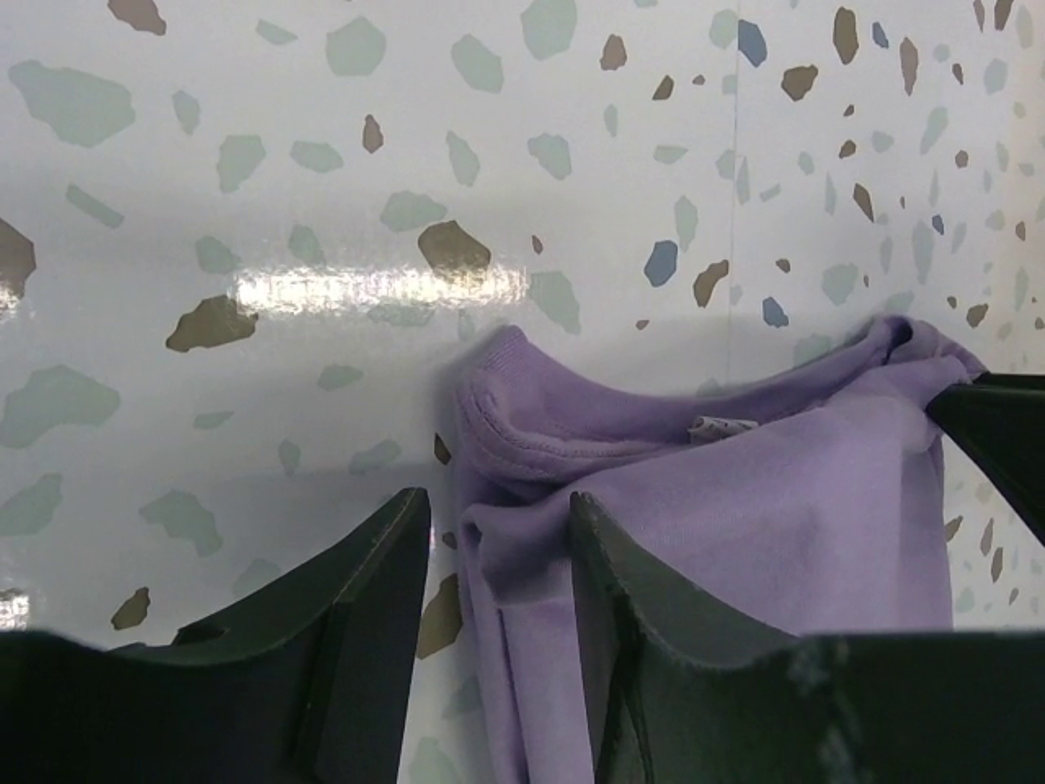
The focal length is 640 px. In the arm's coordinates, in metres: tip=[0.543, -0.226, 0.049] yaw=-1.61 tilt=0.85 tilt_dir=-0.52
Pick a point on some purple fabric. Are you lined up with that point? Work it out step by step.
Purple fabric: pixel (804, 518)
Going straight down, the gripper lands at: (453, 476)
Offset right in the image ≈ 0.076 m
Offset up in the image ≈ -0.009 m
Image right, in the arm's axes = (cos(yaw), sin(yaw)) = (cos(-1.61), sin(-1.61)) = (-0.039, -0.999)
Image up, in the arm's axes = (-sin(yaw), cos(yaw)) = (0.999, -0.039)
Move = offset right × image right + offset up × image up = 0.076 × (-0.039, -0.999) + (-0.009) × (0.999, -0.039) = (-0.012, -0.076) m
Goal = tip + move = (0.543, -0.226) + (-0.012, -0.076) = (0.531, -0.302) m
Distance to move = √((-0.012)² + (-0.076)²) = 0.077 m
Lined up (within 0.02 m)? 0.077 ≥ 0.02, so no
